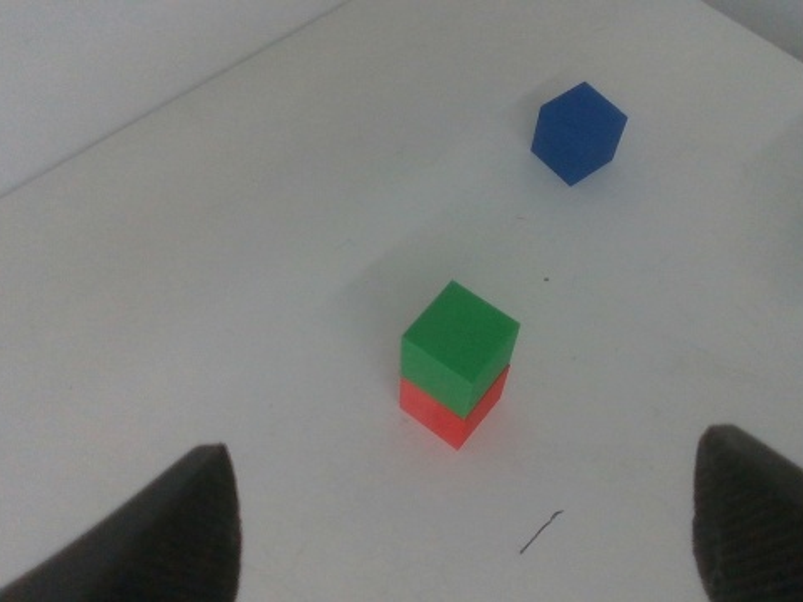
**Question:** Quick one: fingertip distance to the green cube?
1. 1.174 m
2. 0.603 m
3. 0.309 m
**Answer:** 3

